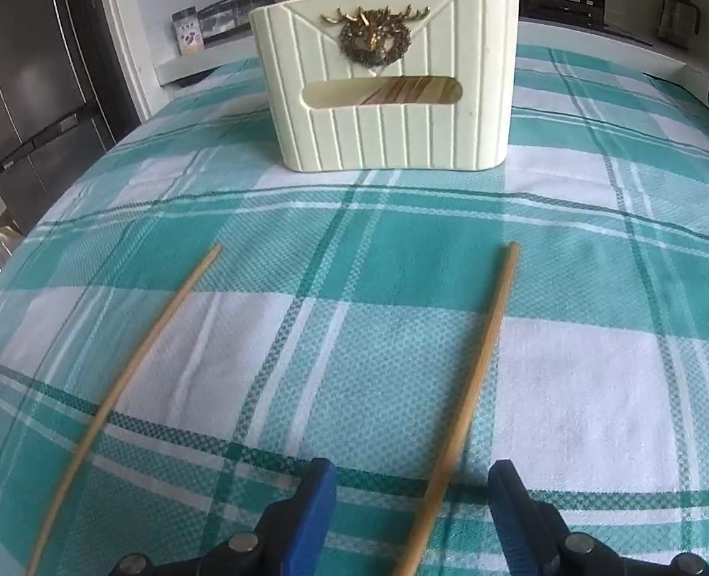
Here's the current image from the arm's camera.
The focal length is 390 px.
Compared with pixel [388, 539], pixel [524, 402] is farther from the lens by 0.025 m.
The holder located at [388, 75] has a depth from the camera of 0.207 m.
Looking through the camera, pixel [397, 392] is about 0.142 m away.
